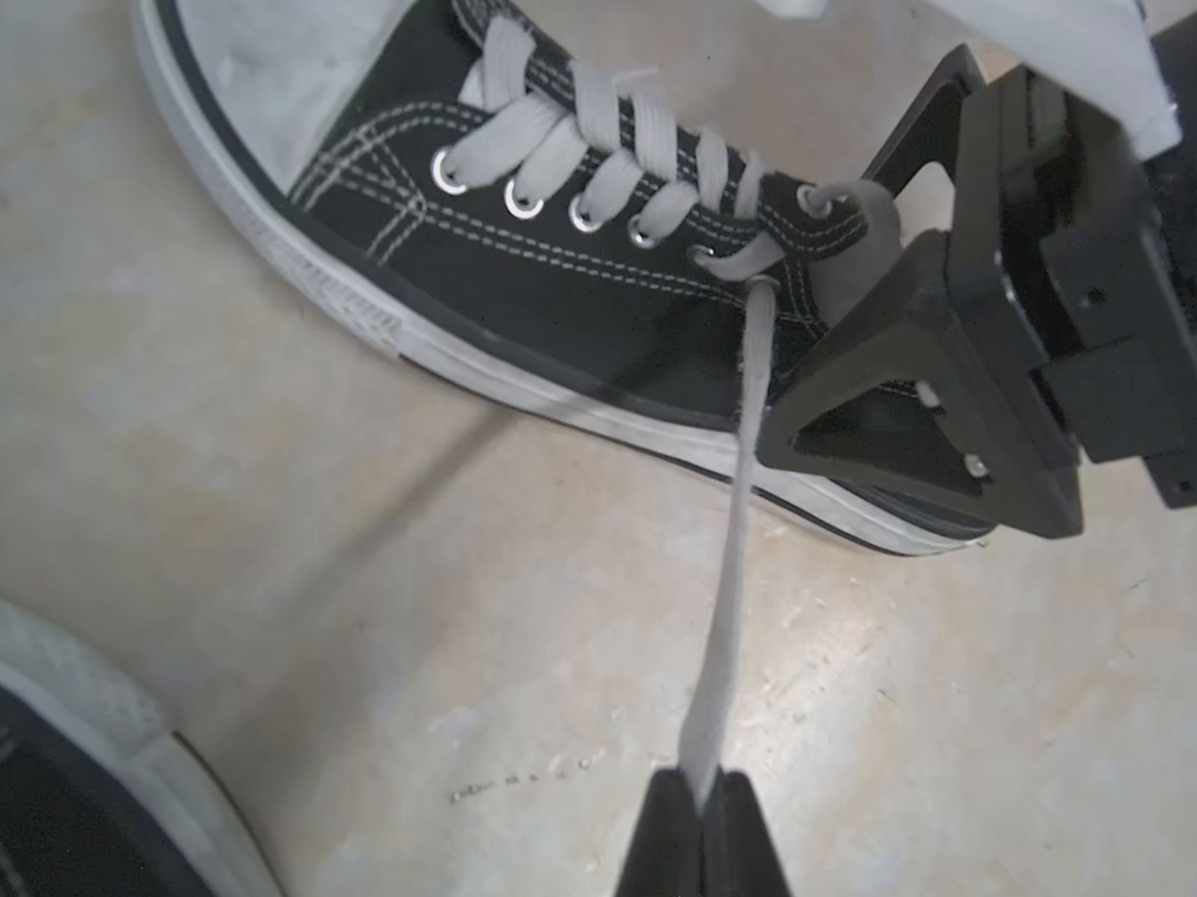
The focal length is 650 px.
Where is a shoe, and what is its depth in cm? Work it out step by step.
Pixel: (538, 239)
Opposite edges: (388, 354), (553, 42)
Span in pixels = √((553 - 388)² + (354 - 42)²) = 353 px
Actual span ≈ 8.1 cm
Depth = focal length · actual span / span in pixels = 650 · 8.1 / 353 = 14.9 cm
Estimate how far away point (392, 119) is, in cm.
14.4
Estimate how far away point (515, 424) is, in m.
0.174
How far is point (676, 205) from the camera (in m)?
0.163
